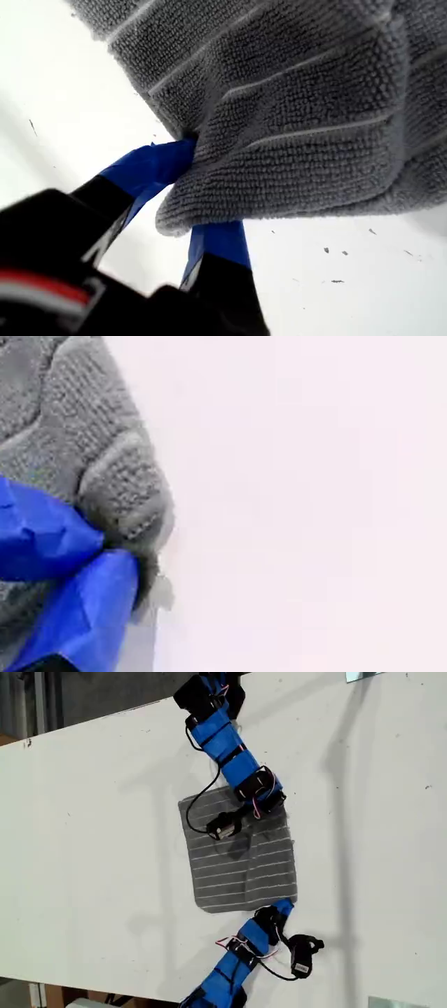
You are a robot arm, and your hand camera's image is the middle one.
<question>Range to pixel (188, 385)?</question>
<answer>161 millimetres</answer>
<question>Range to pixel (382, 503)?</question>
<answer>142 millimetres</answer>
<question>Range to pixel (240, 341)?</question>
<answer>160 millimetres</answer>
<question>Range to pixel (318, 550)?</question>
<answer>143 millimetres</answer>
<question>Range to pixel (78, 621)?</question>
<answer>110 millimetres</answer>
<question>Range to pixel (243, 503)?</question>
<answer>150 millimetres</answer>
